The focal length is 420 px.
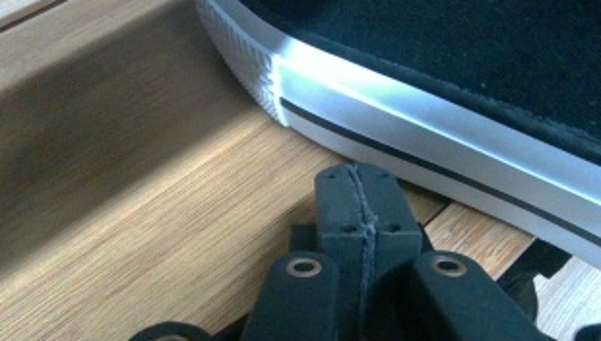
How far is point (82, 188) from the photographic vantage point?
130mm

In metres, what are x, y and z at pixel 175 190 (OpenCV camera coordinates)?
(-0.037, 0.006, 0.126)

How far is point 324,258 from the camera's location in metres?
0.071

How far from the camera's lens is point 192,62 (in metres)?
0.161

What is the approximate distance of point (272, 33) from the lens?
120mm

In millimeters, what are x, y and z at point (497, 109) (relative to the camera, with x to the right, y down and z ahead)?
(46, -14, 98)

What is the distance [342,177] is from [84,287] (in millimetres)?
74

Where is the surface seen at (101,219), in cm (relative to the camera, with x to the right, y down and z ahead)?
(-5.7, 1.4, 12.3)

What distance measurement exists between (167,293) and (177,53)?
0.319 ft

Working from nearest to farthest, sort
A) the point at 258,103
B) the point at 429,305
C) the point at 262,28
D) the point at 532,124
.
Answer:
1. the point at 429,305
2. the point at 532,124
3. the point at 262,28
4. the point at 258,103

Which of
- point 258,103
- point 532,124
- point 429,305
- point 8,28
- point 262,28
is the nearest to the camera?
point 429,305

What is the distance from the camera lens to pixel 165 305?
10.5 cm

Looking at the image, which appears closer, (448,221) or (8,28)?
(448,221)

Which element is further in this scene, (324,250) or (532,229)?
(532,229)

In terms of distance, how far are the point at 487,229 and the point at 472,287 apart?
5.1 centimetres

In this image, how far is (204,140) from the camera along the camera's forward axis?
0.137 meters

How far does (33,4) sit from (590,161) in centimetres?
22.1

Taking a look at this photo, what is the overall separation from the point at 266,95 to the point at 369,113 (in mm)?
36

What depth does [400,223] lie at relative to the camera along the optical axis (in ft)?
0.254

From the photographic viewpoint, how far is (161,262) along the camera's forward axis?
11.2cm

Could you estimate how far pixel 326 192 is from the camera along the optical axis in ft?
0.297

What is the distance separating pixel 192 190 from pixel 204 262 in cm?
2.4

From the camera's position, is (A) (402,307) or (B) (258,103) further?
(B) (258,103)
